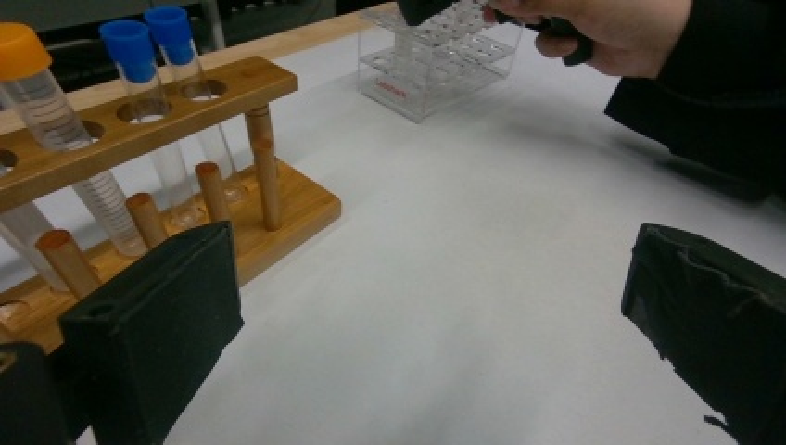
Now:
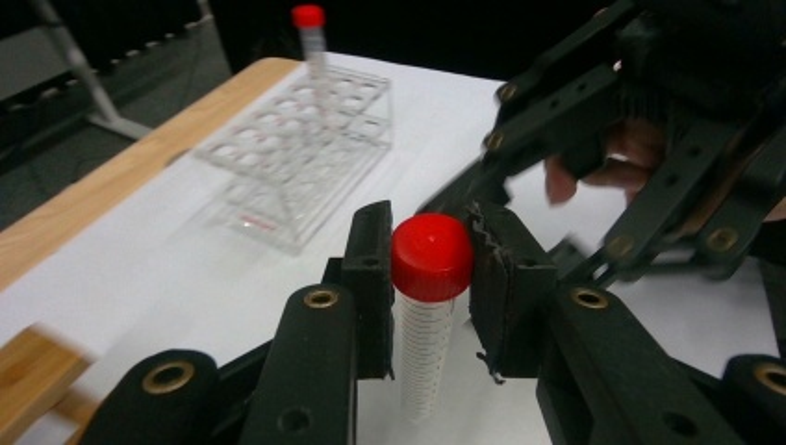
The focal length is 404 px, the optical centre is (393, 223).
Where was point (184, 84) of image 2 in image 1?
hidden
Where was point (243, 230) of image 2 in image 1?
[376, 98]
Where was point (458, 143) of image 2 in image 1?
[568, 87]
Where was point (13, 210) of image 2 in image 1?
hidden
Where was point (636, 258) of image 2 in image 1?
moved
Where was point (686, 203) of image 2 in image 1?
moved
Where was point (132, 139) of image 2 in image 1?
hidden
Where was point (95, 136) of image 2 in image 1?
hidden
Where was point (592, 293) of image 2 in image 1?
on the gripper
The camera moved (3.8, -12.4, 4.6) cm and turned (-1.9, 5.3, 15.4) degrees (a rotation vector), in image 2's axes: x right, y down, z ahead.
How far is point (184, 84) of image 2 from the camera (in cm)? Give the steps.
Same point in image 1: hidden, so can't triangulate
Estimated depth ≈ 183.2 cm
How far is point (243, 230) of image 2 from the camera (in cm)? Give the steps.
Same point in image 1: (376, 98)
Lens distortion: small
With the camera's turn undone = (376, 98) rotated by (1.9, -5.3, -15.4) degrees = (303, 96)
Parallax in y = 96 - 230 = -134 px
Pixels from centre = 96 - 223 = -127 px
Depth = (focal length * move down - pixels from centre * move ahead) / parallax = (404 * (-12.4) - (-127) * 4.6) / (-134) = (-5009.6 - (-584.2)) / (-134) = -4425.4 / (-134) = 33.0 cm
